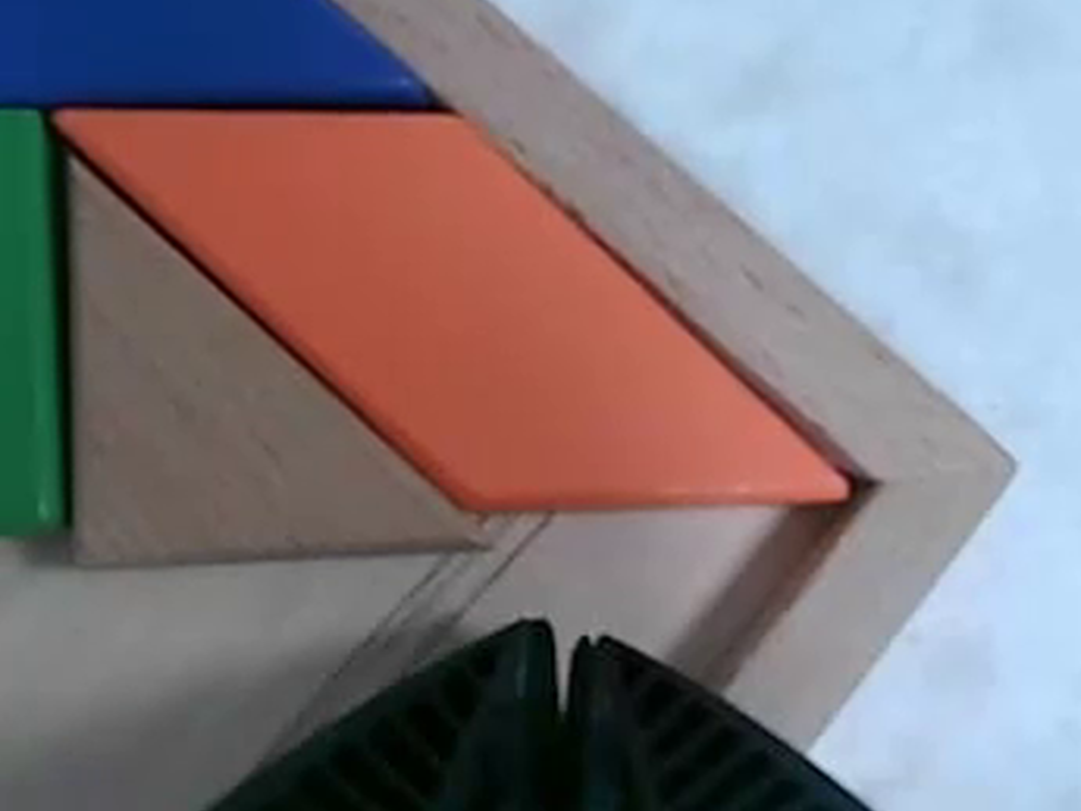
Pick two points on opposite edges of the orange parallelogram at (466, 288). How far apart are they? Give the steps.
Actual size ~ 2.4 cm
Edge pixels: (354, 407), (550, 200)
Size in the image = sqrt((550 - 354)**2 + (407 - 200)**2) = 285 px
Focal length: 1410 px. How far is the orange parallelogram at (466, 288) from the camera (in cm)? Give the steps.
Distance = focal length * actual size / size in the image = 1410 * 2.4 / 285 = 11.9 cm
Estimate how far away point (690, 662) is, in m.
0.124
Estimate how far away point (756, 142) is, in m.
0.131
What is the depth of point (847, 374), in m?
0.123
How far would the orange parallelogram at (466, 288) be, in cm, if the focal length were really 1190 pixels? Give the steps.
Distance = focal length * actual size / size in the image = 1190 * 2.4 / 285 = 10.0 cm
